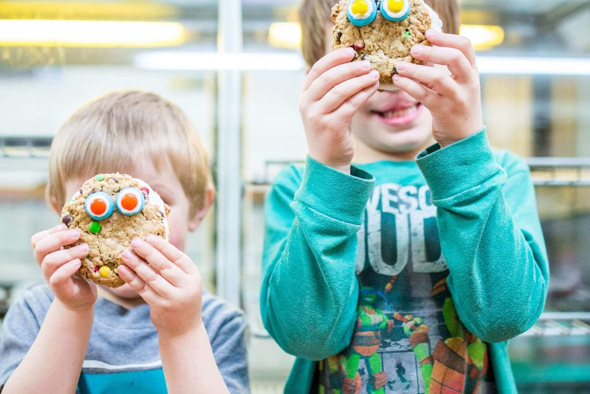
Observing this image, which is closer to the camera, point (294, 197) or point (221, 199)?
point (294, 197)

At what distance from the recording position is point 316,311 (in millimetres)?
753

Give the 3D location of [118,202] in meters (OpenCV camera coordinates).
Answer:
(-0.21, 0.01, 0.67)

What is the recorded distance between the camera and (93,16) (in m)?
1.32

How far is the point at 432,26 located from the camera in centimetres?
74

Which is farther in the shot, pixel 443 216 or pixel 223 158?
pixel 223 158

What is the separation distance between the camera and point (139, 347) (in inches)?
33.3

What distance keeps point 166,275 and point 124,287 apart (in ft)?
0.68

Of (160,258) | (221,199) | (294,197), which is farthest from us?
(221,199)

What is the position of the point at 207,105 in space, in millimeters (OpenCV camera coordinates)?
(-223, -231, 1478)

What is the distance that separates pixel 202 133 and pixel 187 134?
52 centimetres

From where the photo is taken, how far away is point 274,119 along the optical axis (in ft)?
4.60

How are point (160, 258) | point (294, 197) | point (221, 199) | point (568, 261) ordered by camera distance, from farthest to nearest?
point (568, 261), point (221, 199), point (294, 197), point (160, 258)

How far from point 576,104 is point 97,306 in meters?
1.23

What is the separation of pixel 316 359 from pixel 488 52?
0.91 metres

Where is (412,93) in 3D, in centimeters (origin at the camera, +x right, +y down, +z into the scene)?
(14, -12, 69)

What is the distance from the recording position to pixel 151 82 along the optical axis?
4.74 feet

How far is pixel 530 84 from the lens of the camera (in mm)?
1498

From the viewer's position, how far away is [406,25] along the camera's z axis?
0.72 metres

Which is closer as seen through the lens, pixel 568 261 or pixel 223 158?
pixel 223 158

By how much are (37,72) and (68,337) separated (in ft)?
2.92

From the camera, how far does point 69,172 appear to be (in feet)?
2.76

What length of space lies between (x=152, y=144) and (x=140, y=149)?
0.02 meters
